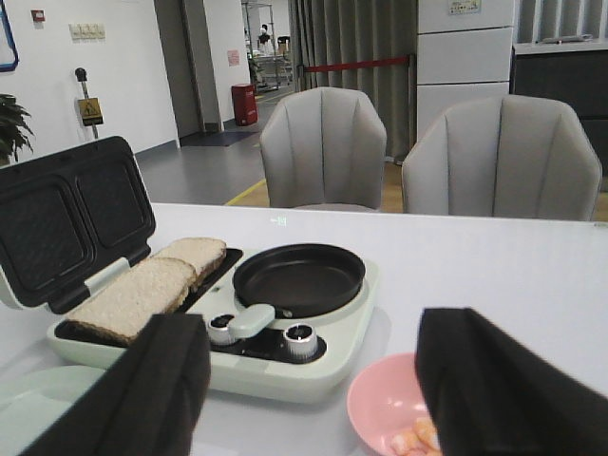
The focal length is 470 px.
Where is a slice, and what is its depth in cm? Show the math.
Location: (155, 287)
Opposite edges: (94, 331), (185, 263)
Size in pixels = √((185 − 94)² + (331 − 263)²) = 114 px
Real size ≈ 13.1 cm
Distance from the camera = focal length × real size / size in pixels = 470 × 13.1 / 114 = 54.0 cm
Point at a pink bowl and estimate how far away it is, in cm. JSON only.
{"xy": [385, 401], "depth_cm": 42.5}
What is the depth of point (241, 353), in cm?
46.0
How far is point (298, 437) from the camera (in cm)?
43.4
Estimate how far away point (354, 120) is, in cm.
178.9
